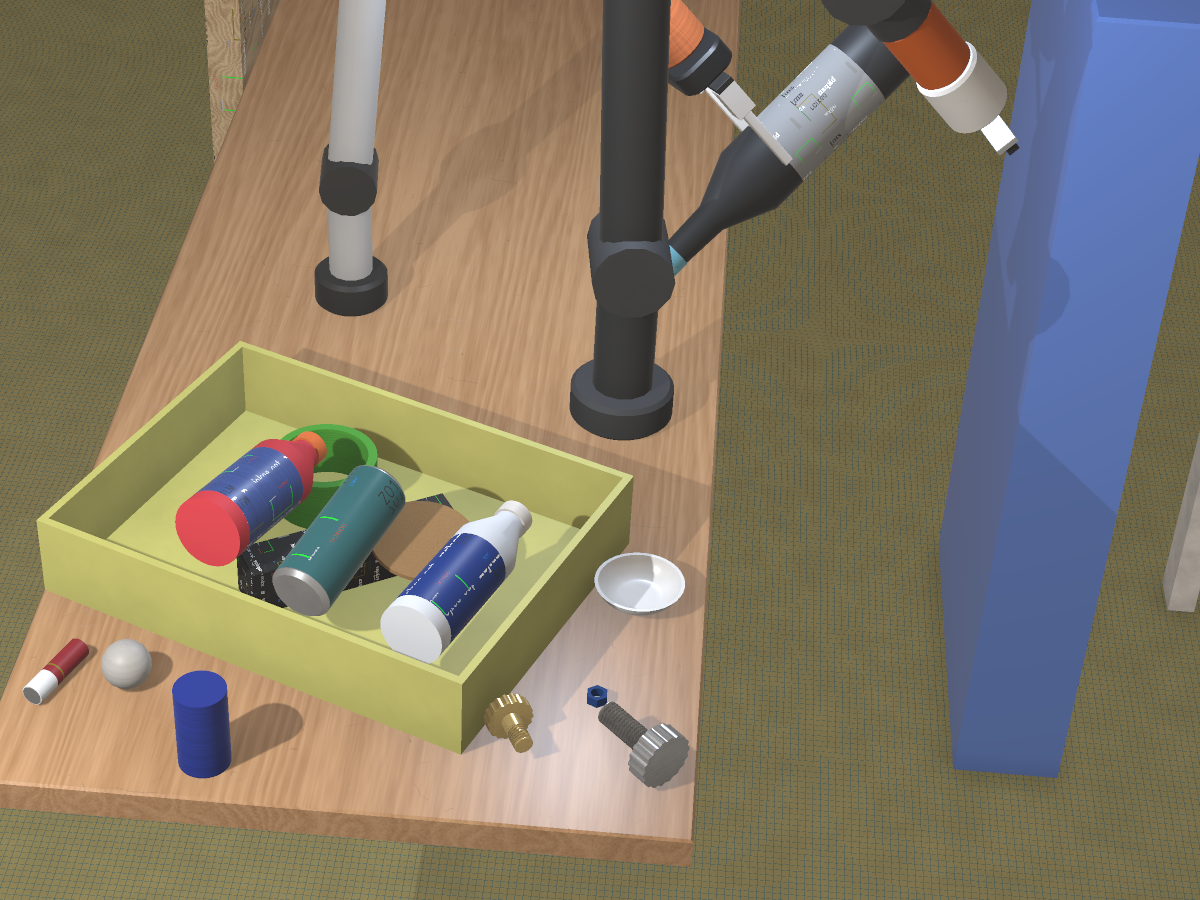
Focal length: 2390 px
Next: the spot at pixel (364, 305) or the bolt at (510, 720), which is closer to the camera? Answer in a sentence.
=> Comparing how far the spot at pixel (364, 305) and the bolt at (510, 720) are from the camera, the nearer is the bolt at (510, 720).
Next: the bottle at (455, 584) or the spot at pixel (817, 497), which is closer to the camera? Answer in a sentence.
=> Comparing how far the bottle at (455, 584) and the spot at pixel (817, 497) are from the camera, the nearer is the bottle at (455, 584).
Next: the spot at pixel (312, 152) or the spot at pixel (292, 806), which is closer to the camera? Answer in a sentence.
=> Comparing how far the spot at pixel (312, 152) and the spot at pixel (292, 806) are from the camera, the nearer is the spot at pixel (292, 806).
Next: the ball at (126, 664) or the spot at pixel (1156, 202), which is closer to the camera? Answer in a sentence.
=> Comparing how far the ball at (126, 664) and the spot at pixel (1156, 202) are from the camera, the nearer is the ball at (126, 664).
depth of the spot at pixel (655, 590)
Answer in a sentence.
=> Along the camera's viewing axis, the spot at pixel (655, 590) is 2.03 m out.
